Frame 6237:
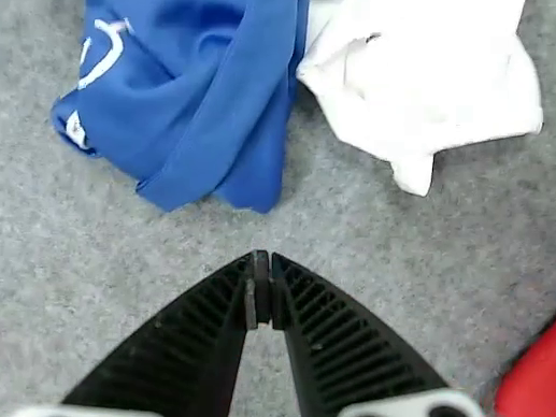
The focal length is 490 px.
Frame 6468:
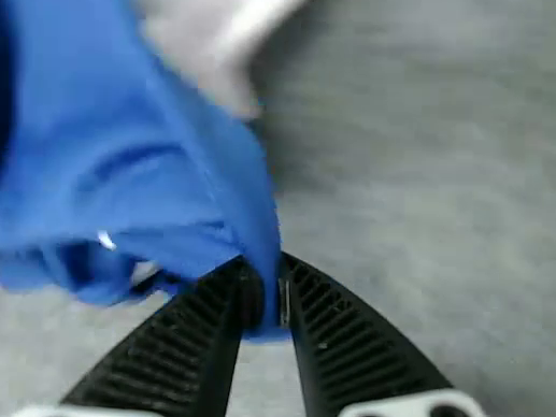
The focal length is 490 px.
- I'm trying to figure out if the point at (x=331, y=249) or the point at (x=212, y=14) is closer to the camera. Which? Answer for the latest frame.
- The point at (x=212, y=14).
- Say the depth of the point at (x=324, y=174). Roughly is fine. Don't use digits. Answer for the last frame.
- Twenty-two centimetres.
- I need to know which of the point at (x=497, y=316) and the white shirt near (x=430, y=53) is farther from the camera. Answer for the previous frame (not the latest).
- The point at (x=497, y=316).
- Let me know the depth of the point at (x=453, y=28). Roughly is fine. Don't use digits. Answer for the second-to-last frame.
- Twenty centimetres.
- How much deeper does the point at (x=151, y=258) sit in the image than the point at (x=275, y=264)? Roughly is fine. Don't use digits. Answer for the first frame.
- Thirteen centimetres.
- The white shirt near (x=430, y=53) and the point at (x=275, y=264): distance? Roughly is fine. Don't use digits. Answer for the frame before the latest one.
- Thirteen centimetres.
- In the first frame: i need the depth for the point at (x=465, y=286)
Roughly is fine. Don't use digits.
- Twenty-six centimetres.
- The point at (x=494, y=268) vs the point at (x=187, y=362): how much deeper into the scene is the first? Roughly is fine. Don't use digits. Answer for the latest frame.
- Thirteen centimetres.
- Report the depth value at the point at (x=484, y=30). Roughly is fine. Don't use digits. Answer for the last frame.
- Twenty centimetres.
